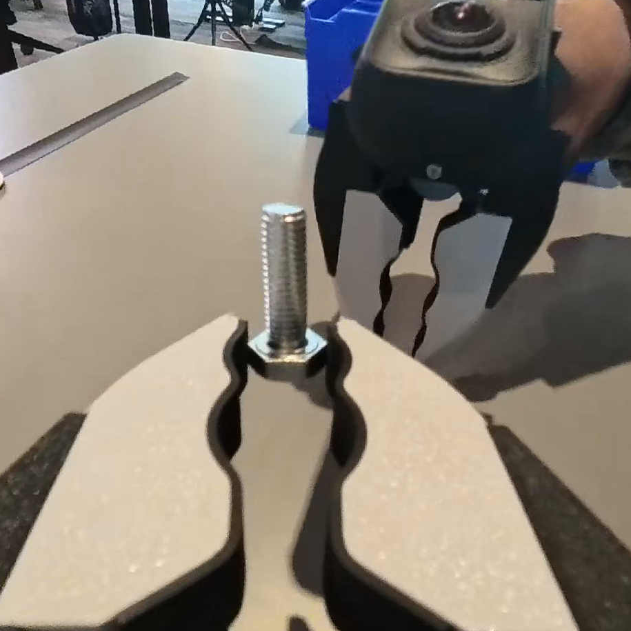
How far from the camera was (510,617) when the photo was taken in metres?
0.062

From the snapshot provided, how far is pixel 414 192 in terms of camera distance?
0.260 metres

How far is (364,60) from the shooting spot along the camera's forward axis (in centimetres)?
13.2

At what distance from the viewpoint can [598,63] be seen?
0.240 m

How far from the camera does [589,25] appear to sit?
23.9 centimetres

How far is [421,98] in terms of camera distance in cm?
13.1

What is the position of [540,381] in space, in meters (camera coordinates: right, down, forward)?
(0.117, 0.036, 0.293)

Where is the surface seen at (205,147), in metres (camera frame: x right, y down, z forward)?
(-0.098, -0.145, 0.505)

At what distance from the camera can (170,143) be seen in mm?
507

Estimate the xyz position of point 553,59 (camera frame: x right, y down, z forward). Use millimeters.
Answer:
(82, -87, 206)

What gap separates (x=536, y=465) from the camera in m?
0.086

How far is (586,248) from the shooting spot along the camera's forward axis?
412mm
